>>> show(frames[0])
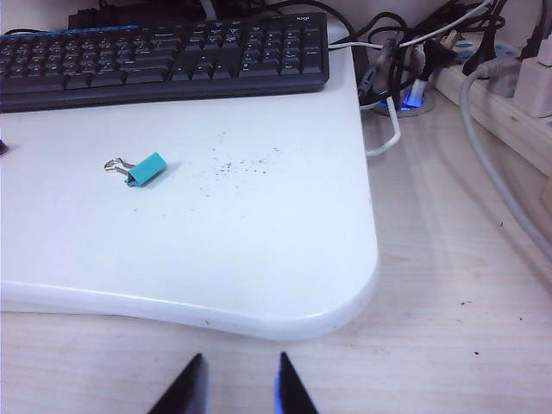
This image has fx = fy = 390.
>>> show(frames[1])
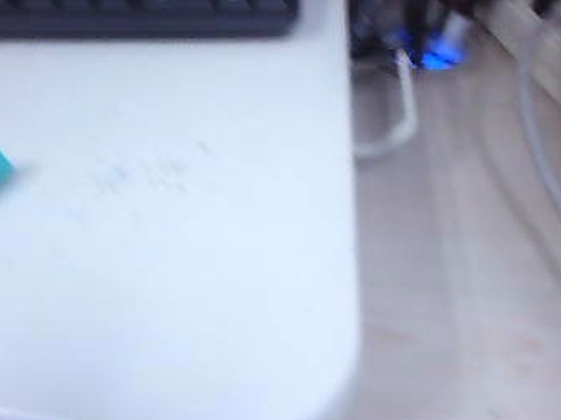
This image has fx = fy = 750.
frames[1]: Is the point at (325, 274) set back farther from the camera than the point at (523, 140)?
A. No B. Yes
A
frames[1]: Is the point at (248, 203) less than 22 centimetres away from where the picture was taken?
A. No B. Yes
A
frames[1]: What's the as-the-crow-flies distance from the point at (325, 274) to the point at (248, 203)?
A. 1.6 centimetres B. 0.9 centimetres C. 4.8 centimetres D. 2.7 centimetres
C
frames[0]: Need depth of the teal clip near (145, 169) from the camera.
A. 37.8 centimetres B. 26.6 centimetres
B
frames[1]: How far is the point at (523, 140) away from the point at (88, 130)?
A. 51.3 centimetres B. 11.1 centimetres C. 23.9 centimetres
C
